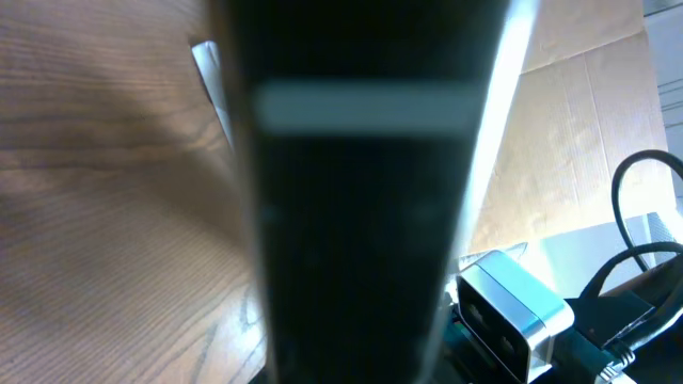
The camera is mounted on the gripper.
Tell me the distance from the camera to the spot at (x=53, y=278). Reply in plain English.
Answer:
Approximately 23.6 centimetres.
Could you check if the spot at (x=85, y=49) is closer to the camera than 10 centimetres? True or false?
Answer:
False
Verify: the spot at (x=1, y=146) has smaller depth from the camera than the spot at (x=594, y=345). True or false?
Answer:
False
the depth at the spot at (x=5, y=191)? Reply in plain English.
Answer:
Estimated at 22.4 centimetres.
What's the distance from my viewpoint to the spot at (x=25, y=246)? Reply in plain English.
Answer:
22.6 centimetres, roughly.
